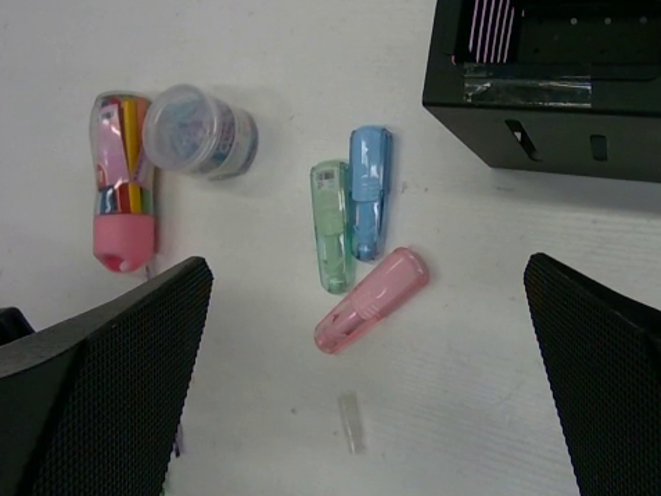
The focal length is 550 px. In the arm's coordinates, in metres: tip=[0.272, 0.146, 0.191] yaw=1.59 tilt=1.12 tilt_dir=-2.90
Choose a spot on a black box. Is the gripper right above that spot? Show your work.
Black box: pixel (568, 112)
Going straight down, the gripper lands at: (506, 275)
Gap right in the image ≈ 0.050 m
Gap up in the image ≈ 0.051 m
Image right, in the arm's axes = (cos(yaw), sin(yaw)) = (cos(1.59), sin(1.59)) = (-0.019, 1.000)
Image up, in the arm's axes = (-sin(yaw), cos(yaw)) = (-1.000, -0.019)
Move = gap right × image right + gap up × image up = 0.050 × (-0.019, 1.000) + 0.051 × (-1.000, -0.019) = (-0.052, 0.049) m
Goal = tip + move = (0.272, 0.146) + (-0.052, 0.049) = (0.220, 0.195) m
Length of the move = √((-0.052)² + 0.049²) = 0.071 m
Lined up (within 0.02 m)? 0.071 ≥ 0.02, so no
